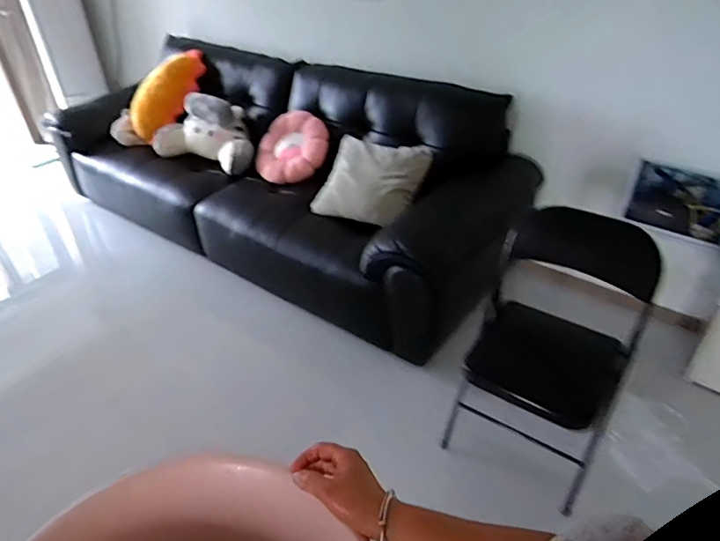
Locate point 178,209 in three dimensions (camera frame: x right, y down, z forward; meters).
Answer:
(-0.882, -0.297, 2.445)

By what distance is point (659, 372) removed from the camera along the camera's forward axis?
1.748 meters

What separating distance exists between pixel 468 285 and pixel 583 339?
1.247 feet

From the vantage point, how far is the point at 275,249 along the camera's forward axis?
82.39 inches

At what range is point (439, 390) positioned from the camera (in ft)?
5.810

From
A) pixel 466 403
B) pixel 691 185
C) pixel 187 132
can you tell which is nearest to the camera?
pixel 466 403

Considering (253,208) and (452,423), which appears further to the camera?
(253,208)

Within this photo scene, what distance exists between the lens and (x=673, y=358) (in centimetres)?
180.1

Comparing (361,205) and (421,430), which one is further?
(361,205)

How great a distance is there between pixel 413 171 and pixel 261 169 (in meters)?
0.814

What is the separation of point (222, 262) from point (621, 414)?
5.844ft

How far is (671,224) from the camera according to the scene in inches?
75.67

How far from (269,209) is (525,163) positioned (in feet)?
3.729

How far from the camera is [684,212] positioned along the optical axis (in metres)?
1.914

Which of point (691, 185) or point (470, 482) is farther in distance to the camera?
point (691, 185)

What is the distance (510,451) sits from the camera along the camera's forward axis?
5.229ft

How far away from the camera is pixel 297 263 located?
203.7 cm

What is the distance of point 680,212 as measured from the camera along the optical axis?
1.915 meters

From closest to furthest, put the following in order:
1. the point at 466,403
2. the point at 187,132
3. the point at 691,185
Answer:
the point at 466,403
the point at 691,185
the point at 187,132

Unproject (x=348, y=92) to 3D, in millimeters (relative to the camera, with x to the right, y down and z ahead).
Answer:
(-54, -810, 2302)

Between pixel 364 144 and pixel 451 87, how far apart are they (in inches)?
16.92

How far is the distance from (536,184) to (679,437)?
1095mm

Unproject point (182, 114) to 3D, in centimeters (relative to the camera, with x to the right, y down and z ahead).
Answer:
(-95.3, -83.5, 270.7)
